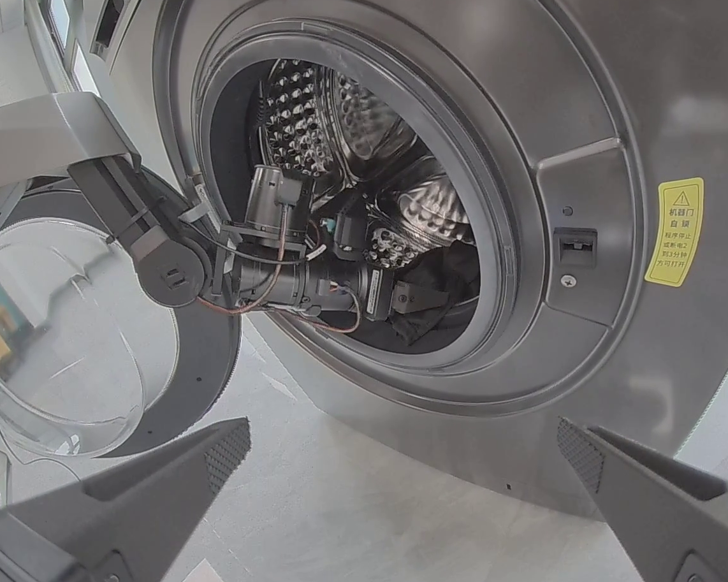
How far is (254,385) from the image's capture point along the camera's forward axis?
86.0cm

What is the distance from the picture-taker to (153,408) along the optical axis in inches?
16.89

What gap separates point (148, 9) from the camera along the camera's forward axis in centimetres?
19.6

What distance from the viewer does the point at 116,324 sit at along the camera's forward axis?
0.331 m

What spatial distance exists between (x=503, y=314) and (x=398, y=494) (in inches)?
18.18

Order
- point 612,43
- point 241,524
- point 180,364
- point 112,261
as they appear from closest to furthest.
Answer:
point 612,43 < point 112,261 < point 180,364 < point 241,524

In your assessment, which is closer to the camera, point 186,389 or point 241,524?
point 186,389

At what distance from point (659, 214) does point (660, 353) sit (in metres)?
0.091

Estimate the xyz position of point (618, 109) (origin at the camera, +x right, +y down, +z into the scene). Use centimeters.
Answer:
(9.5, -6.7, 9.2)

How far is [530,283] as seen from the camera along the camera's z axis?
0.590ft

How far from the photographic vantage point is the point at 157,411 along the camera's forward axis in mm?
435

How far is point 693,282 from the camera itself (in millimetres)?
110

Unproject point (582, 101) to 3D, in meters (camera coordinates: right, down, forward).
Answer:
(0.084, -0.073, 0.100)

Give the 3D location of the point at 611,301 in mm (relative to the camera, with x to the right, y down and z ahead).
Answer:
(130, 8, 149)

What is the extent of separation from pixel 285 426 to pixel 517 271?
2.251 ft

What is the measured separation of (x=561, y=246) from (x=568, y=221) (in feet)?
0.053

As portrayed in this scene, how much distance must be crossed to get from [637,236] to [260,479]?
749mm

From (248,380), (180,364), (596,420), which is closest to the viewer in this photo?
(596,420)

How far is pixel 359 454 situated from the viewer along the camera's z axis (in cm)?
61.1

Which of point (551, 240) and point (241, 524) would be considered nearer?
point (551, 240)

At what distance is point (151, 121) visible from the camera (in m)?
0.323

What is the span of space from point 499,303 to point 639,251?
93 millimetres

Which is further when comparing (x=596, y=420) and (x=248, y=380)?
(x=248, y=380)
